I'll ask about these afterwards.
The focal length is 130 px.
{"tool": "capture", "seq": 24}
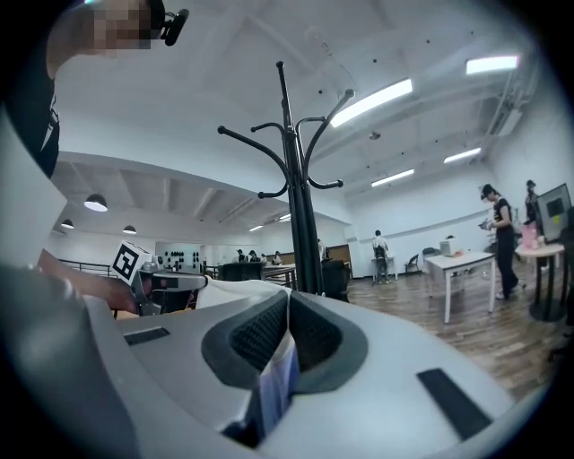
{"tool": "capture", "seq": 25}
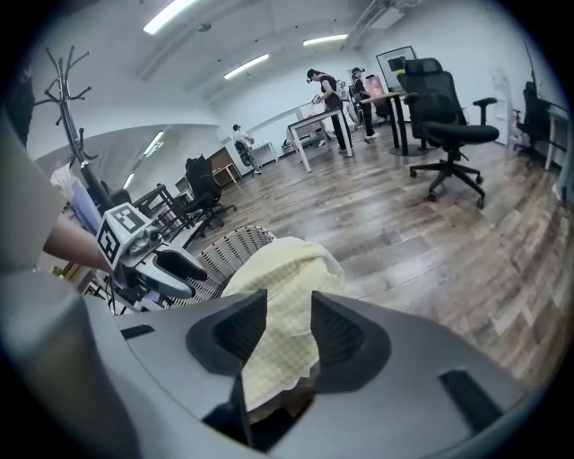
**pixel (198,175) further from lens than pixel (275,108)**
No.

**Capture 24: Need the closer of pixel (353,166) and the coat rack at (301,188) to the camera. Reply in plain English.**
Should be the coat rack at (301,188).

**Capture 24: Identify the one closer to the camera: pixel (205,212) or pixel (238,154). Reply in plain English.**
Pixel (238,154).

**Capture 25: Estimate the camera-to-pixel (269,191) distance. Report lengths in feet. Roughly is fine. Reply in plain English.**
7 feet, roughly.

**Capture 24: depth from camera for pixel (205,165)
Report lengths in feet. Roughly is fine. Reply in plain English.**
It's 5 feet away.

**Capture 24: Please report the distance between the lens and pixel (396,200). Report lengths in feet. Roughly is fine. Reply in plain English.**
Its depth is about 13 feet.

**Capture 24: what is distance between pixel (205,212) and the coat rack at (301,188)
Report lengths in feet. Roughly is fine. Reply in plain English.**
Straight line: 20 feet.

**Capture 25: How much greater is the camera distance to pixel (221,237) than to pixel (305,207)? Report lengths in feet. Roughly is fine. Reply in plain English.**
1 foot farther.

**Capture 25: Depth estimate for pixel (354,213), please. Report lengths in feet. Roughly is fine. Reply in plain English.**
Around 3 feet.

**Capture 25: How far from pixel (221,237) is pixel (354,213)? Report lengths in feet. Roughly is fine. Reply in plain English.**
Roughly 5 feet in a straight line.

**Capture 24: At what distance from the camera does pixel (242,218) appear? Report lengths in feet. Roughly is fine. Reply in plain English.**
19 feet, roughly.

